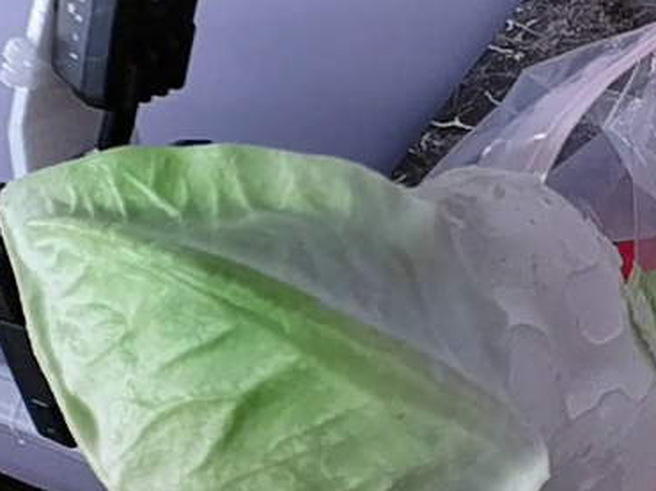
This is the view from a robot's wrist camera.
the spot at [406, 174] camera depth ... 64 centimetres
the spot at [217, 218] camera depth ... 7 centimetres
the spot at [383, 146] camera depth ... 70 centimetres
